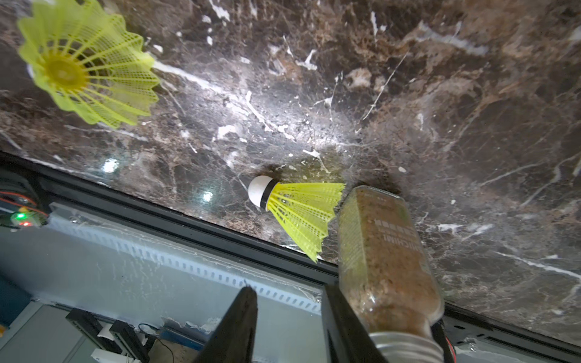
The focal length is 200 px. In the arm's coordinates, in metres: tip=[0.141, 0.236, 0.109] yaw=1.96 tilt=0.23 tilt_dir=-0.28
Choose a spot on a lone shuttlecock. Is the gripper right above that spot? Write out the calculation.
Lone shuttlecock: pixel (295, 210)
Spot straight below the gripper: (308, 167)
Gap right in the image ≈ -0.006 m
Gap up in the image ≈ -0.015 m
Image right, in the arm's axes = (cos(yaw), sin(yaw)) = (cos(1.96), sin(1.96)) = (-0.379, 0.925)
Image up, in the arm's axes = (-sin(yaw), cos(yaw)) = (-0.925, -0.379)
Move = gap right * image right + gap up * image up = -0.006 * (-0.379, 0.925) + (-0.015) * (-0.925, -0.379) = (0.016, 0.000) m
New position = tip + move = (0.141, 0.236) + (0.016, 0.000) = (0.157, 0.236) m
Length of the move = sqrt(0.016^2 + 0.000^2) = 0.016 m
Lined up (within 0.02 m)? 0.016 < 0.02, so yes
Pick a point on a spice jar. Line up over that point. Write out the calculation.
Spice jar: pixel (384, 260)
Spot straight below the gripper: (308, 167)
Gap right in the image ≈ 0.054 m
Gap up in the image ≈ -0.014 m
Image right, in the arm's axes = (cos(yaw), sin(yaw)) = (cos(1.96), sin(1.96)) = (-0.379, 0.925)
Image up, in the arm's axes = (-sin(yaw), cos(yaw)) = (-0.925, -0.379)
Move = gap right * image right + gap up * image up = 0.054 * (-0.379, 0.925) + (-0.014) * (-0.925, -0.379) = (-0.008, 0.055) m
New position = tip + move = (0.141, 0.236) + (-0.008, 0.055) = (0.133, 0.291) m
Length of the move = sqrt((-0.008)^2 + 0.055^2) = 0.056 m
Lined up already (within 0.02 m)? 0.056 >= 0.02, so no
